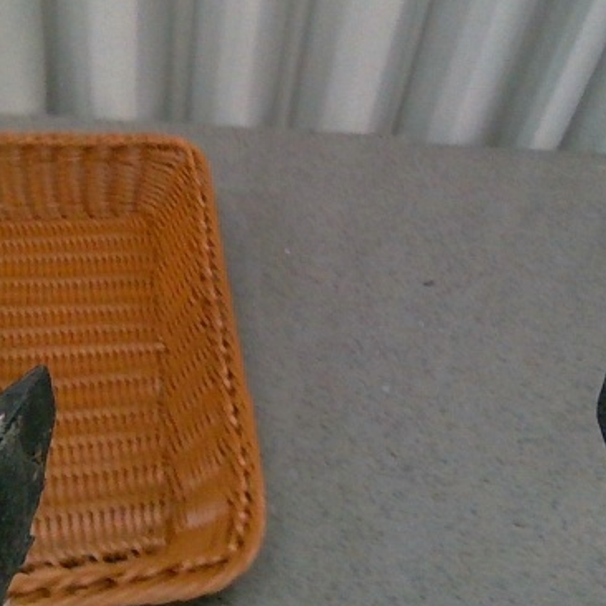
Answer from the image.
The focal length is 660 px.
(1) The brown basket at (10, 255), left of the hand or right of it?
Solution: left
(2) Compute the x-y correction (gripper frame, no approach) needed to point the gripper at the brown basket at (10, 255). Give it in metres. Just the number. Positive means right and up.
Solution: [-0.187, -0.179]
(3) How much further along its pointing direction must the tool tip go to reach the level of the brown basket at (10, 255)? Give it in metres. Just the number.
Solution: 0.324
